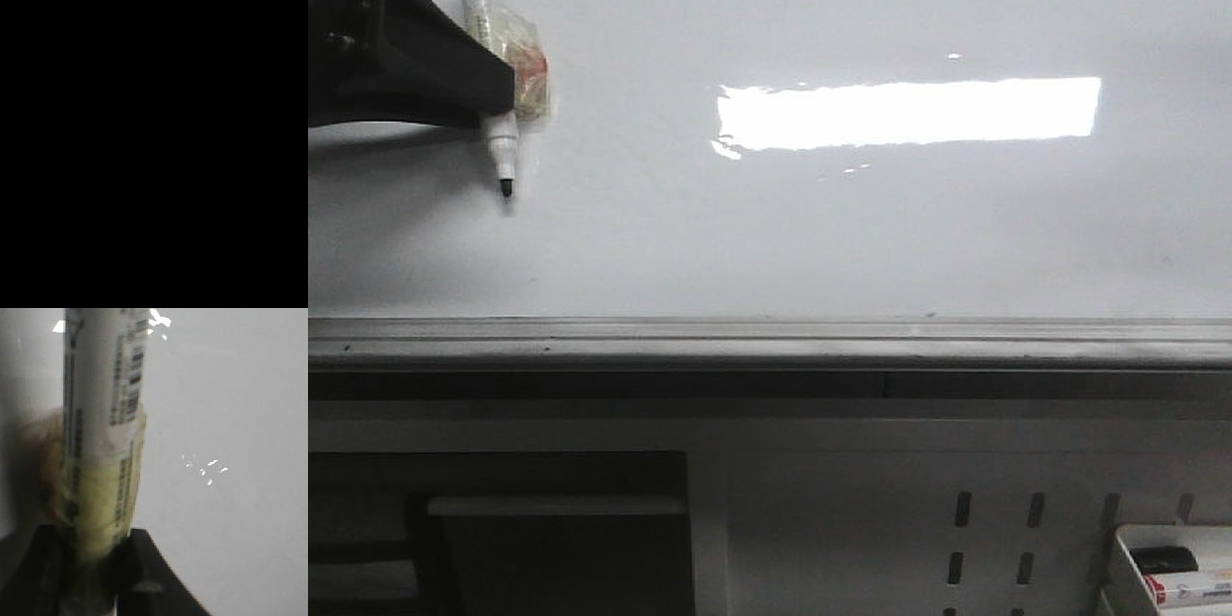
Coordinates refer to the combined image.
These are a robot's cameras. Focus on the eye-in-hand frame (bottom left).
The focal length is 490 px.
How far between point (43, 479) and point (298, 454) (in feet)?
0.423

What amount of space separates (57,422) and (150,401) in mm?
34

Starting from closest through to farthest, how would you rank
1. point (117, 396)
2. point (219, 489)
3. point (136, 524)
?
1. point (117, 396)
2. point (136, 524)
3. point (219, 489)

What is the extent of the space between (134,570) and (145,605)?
0.012 metres

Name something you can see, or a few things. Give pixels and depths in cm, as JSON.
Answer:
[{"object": "marker", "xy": [108, 356], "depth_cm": 7.5}, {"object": "whiteboard", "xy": [271, 356], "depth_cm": 17.1}]

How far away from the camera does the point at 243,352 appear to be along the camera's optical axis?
16.0 cm

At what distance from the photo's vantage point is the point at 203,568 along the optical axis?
7.30 inches

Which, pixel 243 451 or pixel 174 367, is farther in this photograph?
pixel 243 451

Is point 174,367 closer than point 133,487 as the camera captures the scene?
No

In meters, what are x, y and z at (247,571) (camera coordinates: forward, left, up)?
(0.208, -0.037, -0.044)

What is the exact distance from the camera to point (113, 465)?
88mm

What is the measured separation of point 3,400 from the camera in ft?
0.349

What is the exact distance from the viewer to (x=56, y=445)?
0.102m

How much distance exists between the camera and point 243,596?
213 mm

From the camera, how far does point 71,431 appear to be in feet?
0.278

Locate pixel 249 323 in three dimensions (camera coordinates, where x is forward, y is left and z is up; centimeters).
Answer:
(15.7, -3.0, 4.4)

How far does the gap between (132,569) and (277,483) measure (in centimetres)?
11.9

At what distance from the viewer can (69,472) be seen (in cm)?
9.0
